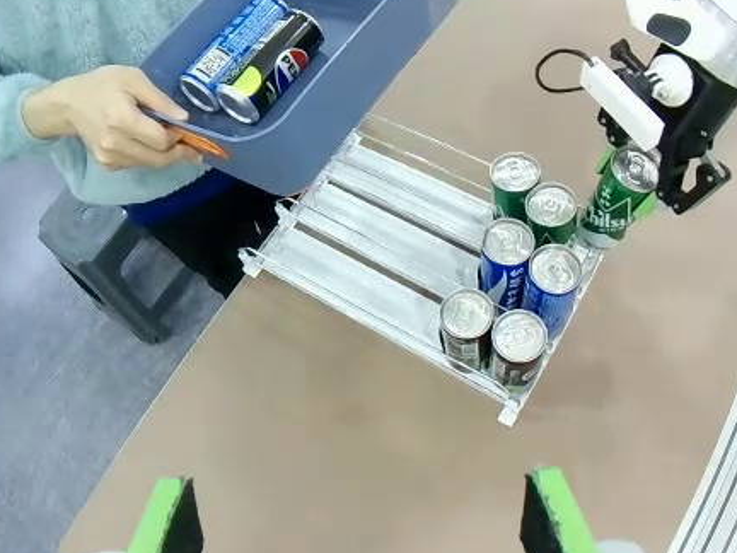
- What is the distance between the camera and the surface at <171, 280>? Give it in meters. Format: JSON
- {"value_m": 1.802}
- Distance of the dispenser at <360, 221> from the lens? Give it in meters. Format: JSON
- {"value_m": 0.770}
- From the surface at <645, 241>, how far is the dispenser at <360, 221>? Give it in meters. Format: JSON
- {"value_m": 0.360}
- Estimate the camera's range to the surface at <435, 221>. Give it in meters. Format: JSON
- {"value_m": 0.754}
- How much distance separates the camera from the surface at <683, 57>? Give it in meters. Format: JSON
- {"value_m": 0.386}
